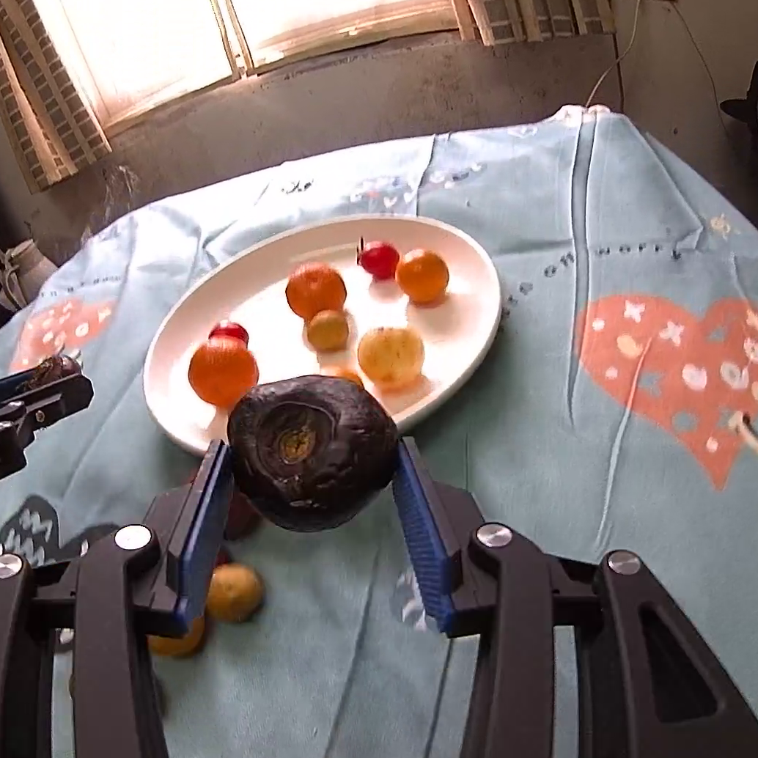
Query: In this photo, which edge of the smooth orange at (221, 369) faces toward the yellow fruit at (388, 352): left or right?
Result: Right.
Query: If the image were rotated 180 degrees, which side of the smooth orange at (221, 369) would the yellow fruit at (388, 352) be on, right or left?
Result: Left.
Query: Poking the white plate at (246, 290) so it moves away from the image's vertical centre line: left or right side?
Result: Right.
